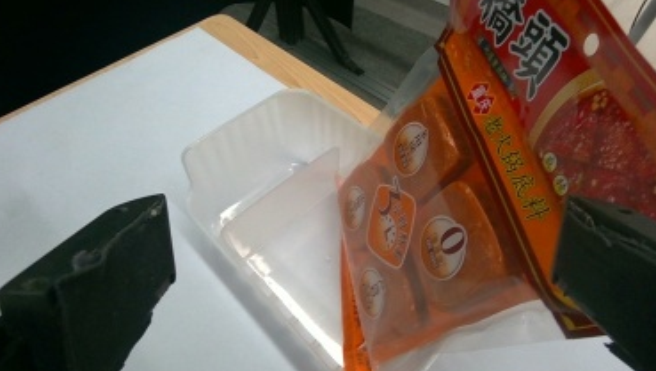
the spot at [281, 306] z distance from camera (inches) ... 11.8
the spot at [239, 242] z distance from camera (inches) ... 12.8
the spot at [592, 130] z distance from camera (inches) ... 5.7
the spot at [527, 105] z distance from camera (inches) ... 7.1
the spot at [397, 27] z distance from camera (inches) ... 67.5
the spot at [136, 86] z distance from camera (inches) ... 19.5
